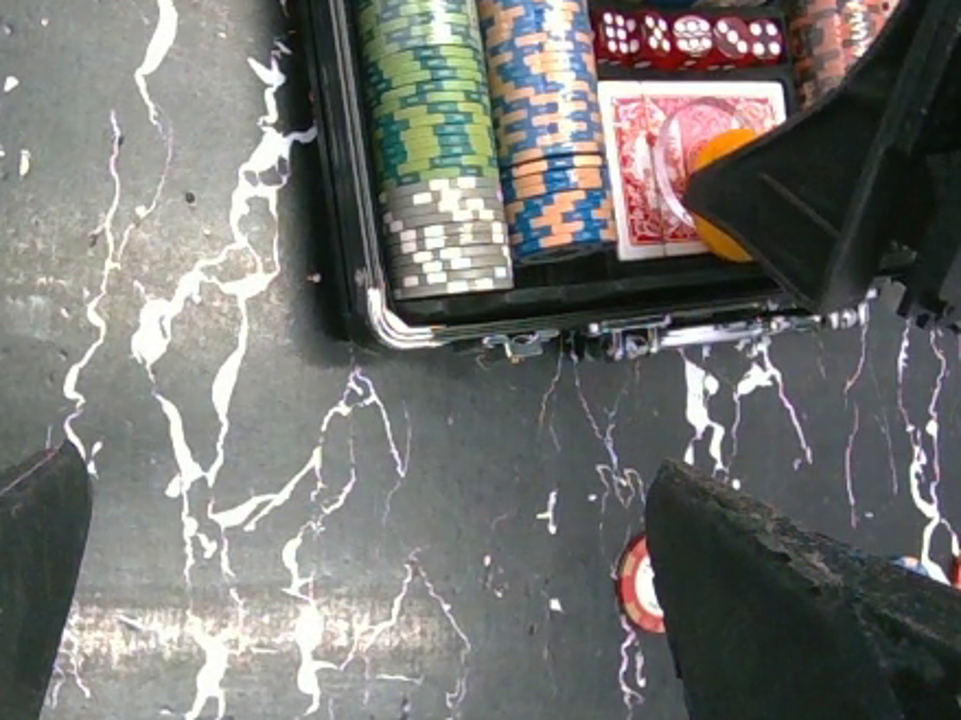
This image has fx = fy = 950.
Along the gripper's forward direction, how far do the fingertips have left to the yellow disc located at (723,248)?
Close to 17 cm.

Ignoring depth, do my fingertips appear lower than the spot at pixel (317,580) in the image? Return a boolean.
False.

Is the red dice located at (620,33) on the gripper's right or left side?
That's right.

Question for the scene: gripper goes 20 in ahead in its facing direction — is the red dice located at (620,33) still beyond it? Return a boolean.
false

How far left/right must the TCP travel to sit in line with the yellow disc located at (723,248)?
Probably 13 cm right.

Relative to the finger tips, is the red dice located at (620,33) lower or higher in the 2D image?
In the 2D image, the red dice located at (620,33) appears higher than the finger tips.

